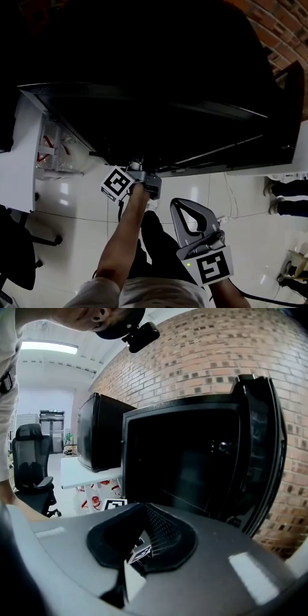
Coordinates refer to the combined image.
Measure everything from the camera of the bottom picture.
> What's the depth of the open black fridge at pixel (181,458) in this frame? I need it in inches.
19.4 inches.
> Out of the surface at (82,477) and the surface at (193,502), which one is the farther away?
The surface at (193,502).
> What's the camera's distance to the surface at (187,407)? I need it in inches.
6.6 inches.
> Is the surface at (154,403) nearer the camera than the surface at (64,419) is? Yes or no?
Yes.
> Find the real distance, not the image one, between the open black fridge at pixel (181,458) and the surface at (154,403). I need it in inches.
18.2 inches.
